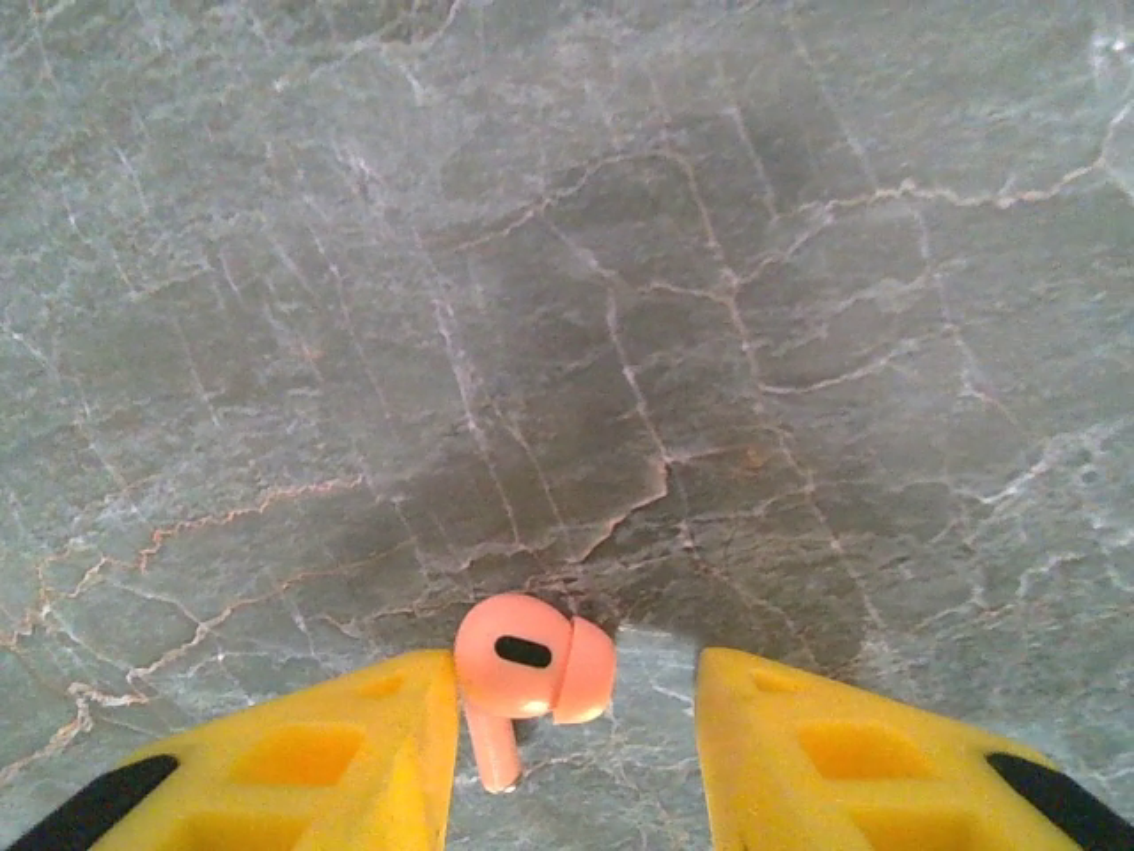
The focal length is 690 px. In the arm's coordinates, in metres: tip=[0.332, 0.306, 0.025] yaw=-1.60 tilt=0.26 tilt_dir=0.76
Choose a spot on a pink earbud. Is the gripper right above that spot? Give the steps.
Pink earbud: at (527, 662)
Going straight down, the gripper lands at: (577, 680)
Error right in the picture ≈ -0.007 m
Error up in the picture ≈ 0.003 m
Picture right, in the arm's axes = (cos(yaw), sin(yaw)) = (cos(-1.60), sin(-1.60)) = (-0.029, -1.000)
Picture up, in the arm's axes = (-sin(yaw), cos(yaw)) = (1.000, -0.029)
Move = error right · picture right + error up · picture up = -0.007 · (-0.029, -1.000) + 0.003 · (1.000, -0.029) = (0.003, 0.007) m
New position = tip + move = (0.332, 0.306) + (0.003, 0.007) = (0.335, 0.313) m
Length of the move = √(0.003² + 0.007²) = 0.008 m
Lined up (within 0.02 m)? 0.008 < 0.02, so yes
